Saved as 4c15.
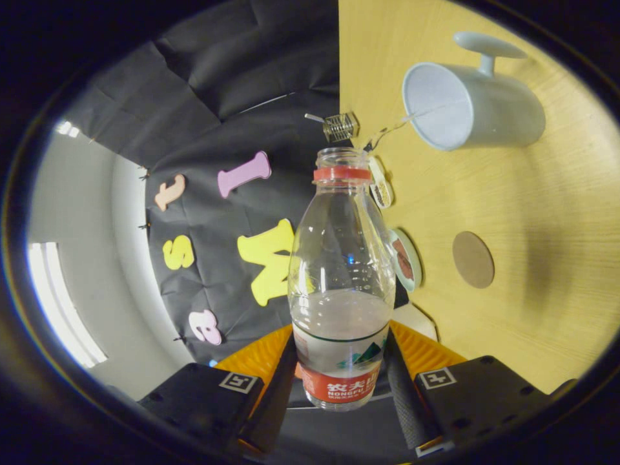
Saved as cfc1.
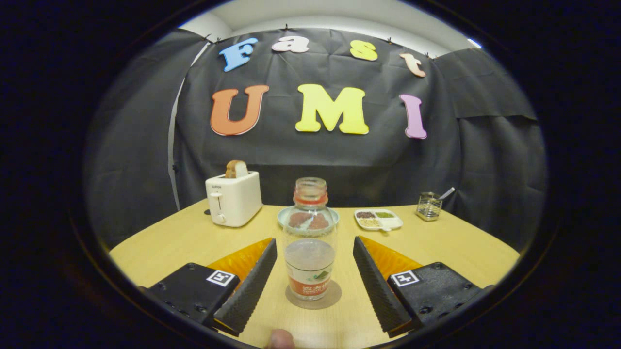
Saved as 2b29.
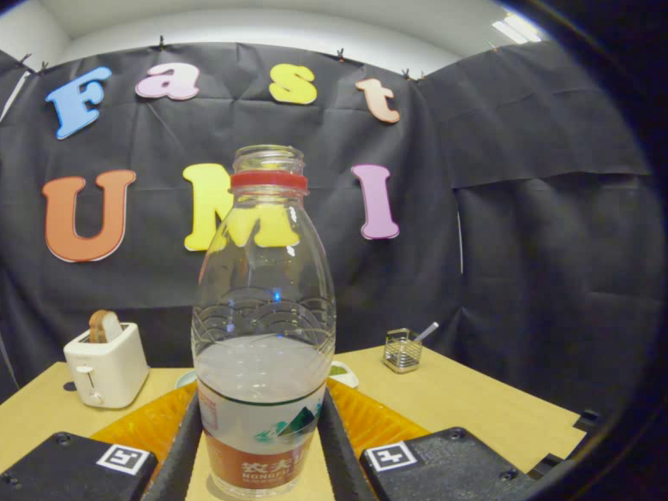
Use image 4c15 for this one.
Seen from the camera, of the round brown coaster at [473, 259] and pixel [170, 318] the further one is pixel [170, 318].
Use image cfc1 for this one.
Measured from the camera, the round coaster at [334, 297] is 187 mm away.
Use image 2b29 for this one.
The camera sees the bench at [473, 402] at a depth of 454 mm.
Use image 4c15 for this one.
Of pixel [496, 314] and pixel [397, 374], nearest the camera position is pixel [397, 374].
